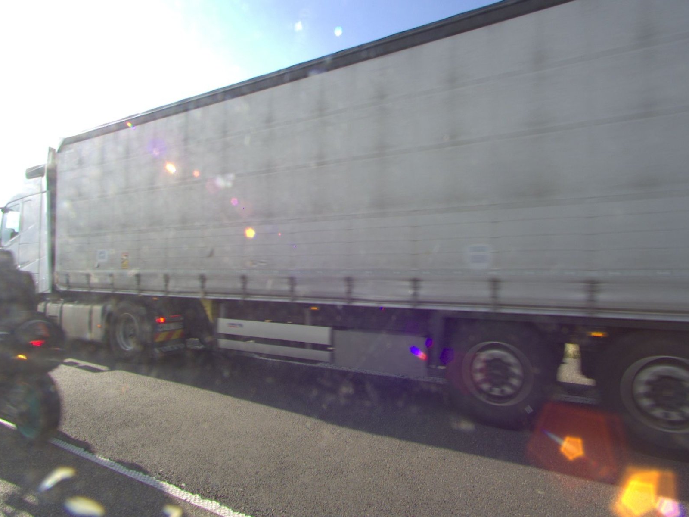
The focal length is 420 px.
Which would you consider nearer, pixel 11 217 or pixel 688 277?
pixel 688 277

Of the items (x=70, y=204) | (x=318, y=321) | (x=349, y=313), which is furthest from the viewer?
(x=70, y=204)

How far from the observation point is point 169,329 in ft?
20.6

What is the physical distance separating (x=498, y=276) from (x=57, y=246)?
26.0 feet

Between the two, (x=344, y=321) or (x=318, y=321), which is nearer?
(x=344, y=321)

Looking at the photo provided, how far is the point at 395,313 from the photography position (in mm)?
4851

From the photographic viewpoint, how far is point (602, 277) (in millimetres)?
3637

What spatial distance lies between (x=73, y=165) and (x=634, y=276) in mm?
8669

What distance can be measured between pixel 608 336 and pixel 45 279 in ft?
16.1

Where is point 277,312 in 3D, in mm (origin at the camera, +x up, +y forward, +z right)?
(-735, 5912, -937)

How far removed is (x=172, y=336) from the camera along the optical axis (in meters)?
6.42

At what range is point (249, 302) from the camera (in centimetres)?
601

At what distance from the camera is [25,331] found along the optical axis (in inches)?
130

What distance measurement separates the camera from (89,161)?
745 centimetres

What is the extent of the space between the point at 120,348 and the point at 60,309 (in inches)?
195

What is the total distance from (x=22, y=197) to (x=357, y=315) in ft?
27.1

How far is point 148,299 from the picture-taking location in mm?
8383

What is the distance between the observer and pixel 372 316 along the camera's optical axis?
4.89 m

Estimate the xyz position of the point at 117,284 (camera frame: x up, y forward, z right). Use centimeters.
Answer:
(-43, 691, -381)

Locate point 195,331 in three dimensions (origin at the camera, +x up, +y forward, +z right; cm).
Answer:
(-115, 684, -245)

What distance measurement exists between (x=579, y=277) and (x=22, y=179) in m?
10.7

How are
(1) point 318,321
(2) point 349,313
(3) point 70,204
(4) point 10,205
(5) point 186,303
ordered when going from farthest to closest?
(4) point 10,205, (3) point 70,204, (5) point 186,303, (1) point 318,321, (2) point 349,313

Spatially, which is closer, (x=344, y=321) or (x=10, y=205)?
(x=344, y=321)
